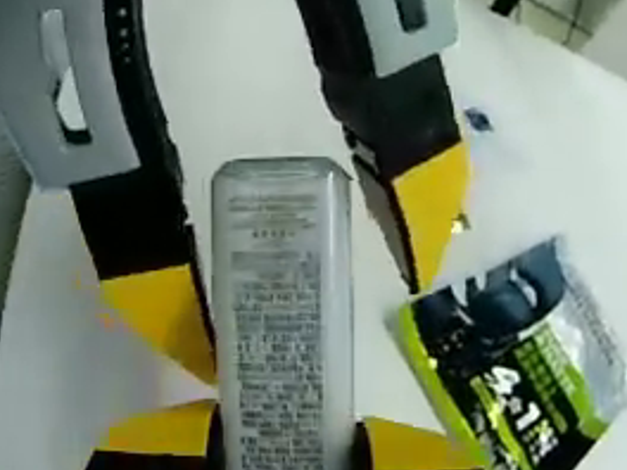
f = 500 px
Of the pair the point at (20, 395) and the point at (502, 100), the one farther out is the point at (502, 100).
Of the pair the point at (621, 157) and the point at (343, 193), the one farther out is the point at (621, 157).
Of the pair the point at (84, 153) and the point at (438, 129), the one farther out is the point at (438, 129).
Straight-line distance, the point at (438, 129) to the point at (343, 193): 27 mm.
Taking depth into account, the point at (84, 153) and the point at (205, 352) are 55 mm apart.
